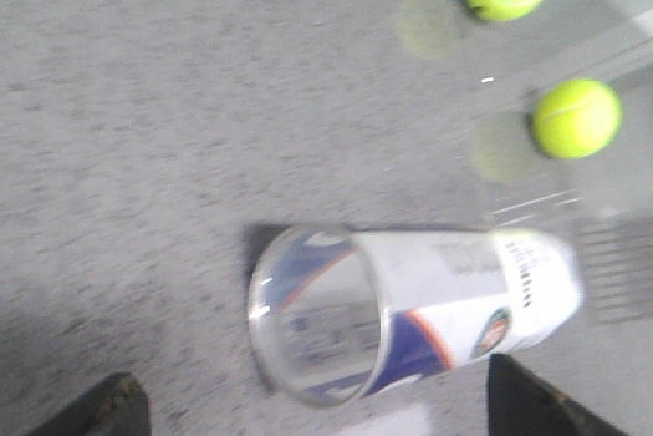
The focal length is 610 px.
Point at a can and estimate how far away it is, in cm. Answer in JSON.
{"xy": [437, 299], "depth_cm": 22.9}
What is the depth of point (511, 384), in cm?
10.8
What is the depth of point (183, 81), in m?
0.280
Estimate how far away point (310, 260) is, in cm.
27.0
